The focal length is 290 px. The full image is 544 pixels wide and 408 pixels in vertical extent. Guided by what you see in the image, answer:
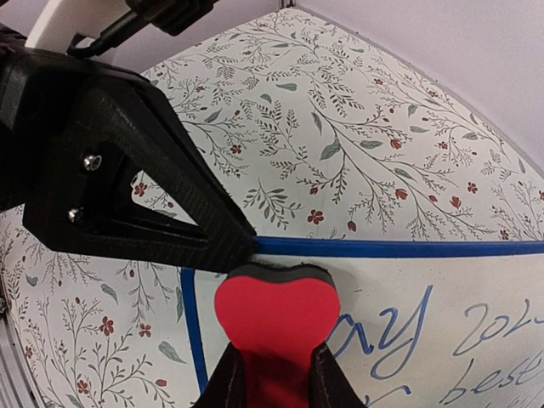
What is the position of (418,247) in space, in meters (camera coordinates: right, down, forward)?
(0.057, 0.018, 0.103)

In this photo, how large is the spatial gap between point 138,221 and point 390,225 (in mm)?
258

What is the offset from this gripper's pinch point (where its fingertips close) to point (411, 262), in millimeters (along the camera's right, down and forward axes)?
(53, -29, 10)

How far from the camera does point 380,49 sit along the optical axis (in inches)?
17.76

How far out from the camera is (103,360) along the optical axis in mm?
229

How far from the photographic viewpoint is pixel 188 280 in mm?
109

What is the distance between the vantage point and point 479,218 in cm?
29.0

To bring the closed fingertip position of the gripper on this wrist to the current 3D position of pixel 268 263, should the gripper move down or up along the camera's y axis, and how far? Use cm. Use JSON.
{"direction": "up", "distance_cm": 3.0}

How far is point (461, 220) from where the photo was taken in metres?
0.29

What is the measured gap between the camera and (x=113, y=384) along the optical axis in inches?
8.57

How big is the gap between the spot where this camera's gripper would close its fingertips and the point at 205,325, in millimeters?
40

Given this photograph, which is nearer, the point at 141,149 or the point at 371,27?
the point at 141,149

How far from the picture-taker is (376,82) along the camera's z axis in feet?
1.32

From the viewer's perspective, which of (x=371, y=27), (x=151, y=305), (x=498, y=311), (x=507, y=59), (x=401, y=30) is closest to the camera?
(x=498, y=311)

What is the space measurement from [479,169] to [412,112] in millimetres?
125

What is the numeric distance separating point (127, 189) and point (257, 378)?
89 millimetres

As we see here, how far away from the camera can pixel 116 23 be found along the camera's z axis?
0.08 meters

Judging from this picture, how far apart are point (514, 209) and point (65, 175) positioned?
1.455 feet

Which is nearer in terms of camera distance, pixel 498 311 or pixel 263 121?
pixel 498 311

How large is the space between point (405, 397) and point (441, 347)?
0.04 meters

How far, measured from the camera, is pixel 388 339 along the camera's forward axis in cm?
11.4

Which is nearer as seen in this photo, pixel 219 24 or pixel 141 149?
pixel 141 149

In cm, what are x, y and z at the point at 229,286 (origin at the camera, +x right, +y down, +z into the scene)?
(-1.3, 2.5, 8.3)

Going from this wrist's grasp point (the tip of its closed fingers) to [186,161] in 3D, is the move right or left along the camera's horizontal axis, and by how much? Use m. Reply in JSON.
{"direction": "left", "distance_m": 0.030}

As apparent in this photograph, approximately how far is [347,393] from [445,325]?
80mm

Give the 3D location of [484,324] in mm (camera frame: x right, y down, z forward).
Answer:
(107, 62, 111)

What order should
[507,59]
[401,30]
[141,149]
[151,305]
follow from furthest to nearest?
[401,30]
[507,59]
[151,305]
[141,149]
